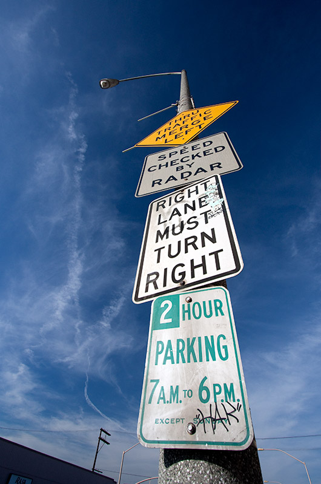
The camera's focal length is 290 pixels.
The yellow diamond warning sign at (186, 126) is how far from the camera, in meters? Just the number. 2.25
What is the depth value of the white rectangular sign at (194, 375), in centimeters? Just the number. 83
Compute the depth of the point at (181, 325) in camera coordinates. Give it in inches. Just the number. 38
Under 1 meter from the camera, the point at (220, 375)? yes
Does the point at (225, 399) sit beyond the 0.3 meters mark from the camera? yes
